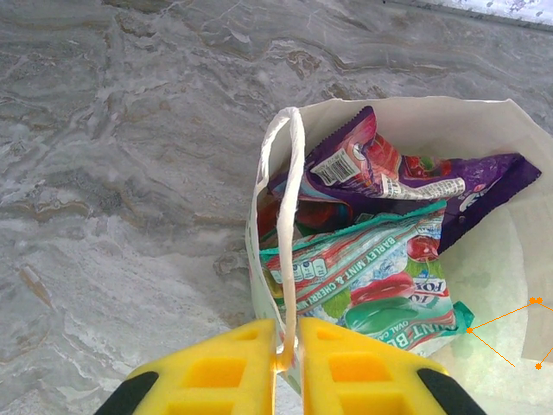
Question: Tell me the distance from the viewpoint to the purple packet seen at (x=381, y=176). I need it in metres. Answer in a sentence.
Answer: The image puts the purple packet seen at (x=381, y=176) at a depth of 0.213 meters.

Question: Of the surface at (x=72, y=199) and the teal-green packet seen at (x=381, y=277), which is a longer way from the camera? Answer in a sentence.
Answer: Measured from the camera, the farther of the surface at (x=72, y=199) and the teal-green packet seen at (x=381, y=277) is the surface at (x=72, y=199).

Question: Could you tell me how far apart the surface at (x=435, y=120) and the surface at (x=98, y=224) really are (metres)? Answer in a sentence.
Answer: Between the surface at (x=435, y=120) and the surface at (x=98, y=224), the distance is 0.349 meters.

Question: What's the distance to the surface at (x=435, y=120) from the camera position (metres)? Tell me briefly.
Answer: The surface at (x=435, y=120) sits 0.210 meters from the camera.

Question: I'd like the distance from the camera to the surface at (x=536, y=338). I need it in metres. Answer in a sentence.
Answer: The distance from the camera to the surface at (x=536, y=338) is 0.219 meters.

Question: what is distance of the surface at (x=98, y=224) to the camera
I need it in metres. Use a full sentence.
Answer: The distance between the camera and the surface at (x=98, y=224) comes out to 0.375 meters.

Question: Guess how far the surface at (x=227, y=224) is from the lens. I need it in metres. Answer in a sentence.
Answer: The camera is separated from the surface at (x=227, y=224) by 0.410 meters.

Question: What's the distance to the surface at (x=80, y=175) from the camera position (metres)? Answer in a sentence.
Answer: Measured from the camera, the surface at (x=80, y=175) is 0.383 meters away.

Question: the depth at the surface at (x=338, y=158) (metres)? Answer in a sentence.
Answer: The surface at (x=338, y=158) has a depth from the camera of 0.203 meters.

